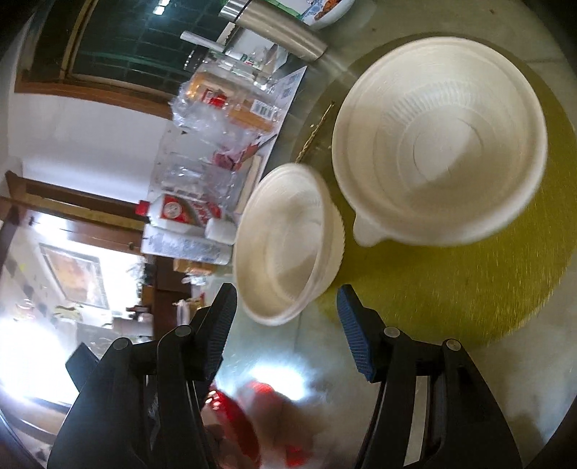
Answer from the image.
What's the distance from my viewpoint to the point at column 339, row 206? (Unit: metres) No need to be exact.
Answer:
I'd estimate 0.21 metres.
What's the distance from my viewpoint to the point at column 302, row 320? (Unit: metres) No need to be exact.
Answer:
I'd estimate 0.25 metres.
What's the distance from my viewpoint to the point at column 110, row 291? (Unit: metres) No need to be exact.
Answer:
I'd estimate 2.40 metres.
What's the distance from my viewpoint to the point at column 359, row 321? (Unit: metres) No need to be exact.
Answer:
I'd estimate 0.08 metres.
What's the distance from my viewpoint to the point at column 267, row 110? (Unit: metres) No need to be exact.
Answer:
I'd estimate 0.33 metres.
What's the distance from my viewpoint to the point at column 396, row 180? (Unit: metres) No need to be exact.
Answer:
I'd estimate 0.15 metres.
